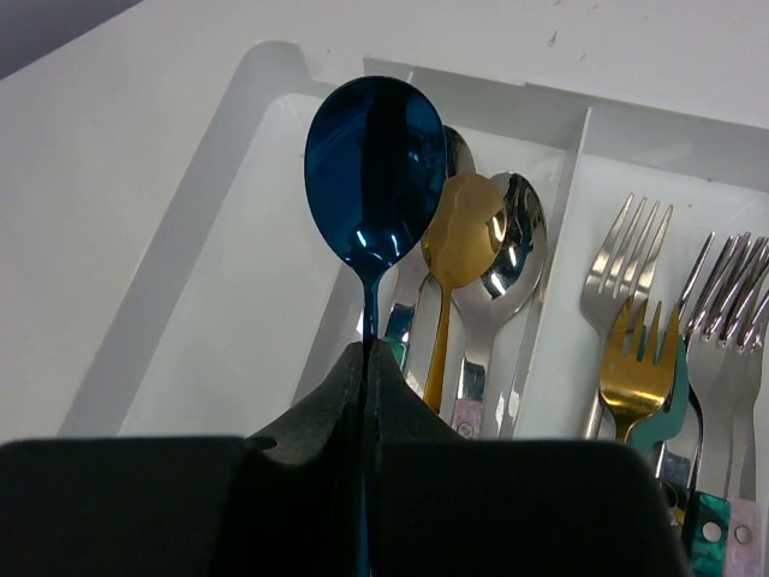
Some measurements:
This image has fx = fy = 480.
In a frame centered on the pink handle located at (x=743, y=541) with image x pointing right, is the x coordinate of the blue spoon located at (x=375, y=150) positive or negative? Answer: negative
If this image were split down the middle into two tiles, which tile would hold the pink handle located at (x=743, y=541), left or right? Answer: right
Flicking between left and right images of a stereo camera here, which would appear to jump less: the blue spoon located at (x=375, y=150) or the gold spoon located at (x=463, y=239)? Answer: the gold spoon
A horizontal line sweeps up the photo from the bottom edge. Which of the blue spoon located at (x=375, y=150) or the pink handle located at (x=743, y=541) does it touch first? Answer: the pink handle
